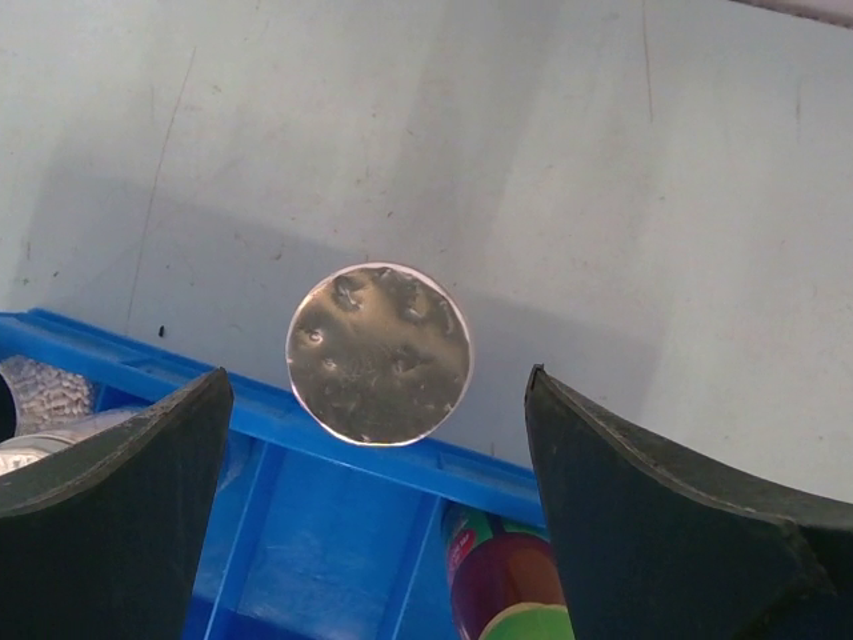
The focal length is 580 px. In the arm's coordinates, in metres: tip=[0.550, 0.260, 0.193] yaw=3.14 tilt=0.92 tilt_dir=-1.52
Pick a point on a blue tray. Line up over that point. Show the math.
Blue tray: at (324, 546)
Where the gripper would land: (382, 378)
Offset right in the picture ~ -0.043 m
Offset up in the picture ~ -0.105 m
Picture right, in the arm's axes = (cos(yaw), sin(yaw)) = (cos(3.14), sin(3.14)) = (-1.000, 0.002)
Picture up, in the arm's axes = (-sin(yaw), cos(yaw)) = (-0.002, -1.000)
Move = offset right * picture right + offset up * picture up = -0.043 * (-1.000, 0.002) + (-0.105) * (-0.002, -1.000) = (0.043, 0.105) m
New position = tip + move = (0.550, 0.260) + (0.043, 0.105) = (0.593, 0.365) m
Length of the move = sqrt(0.043**2 + 0.105**2) = 0.113 m
Lined up before the move (within 0.02 m)? 0.113 >= 0.02, so no
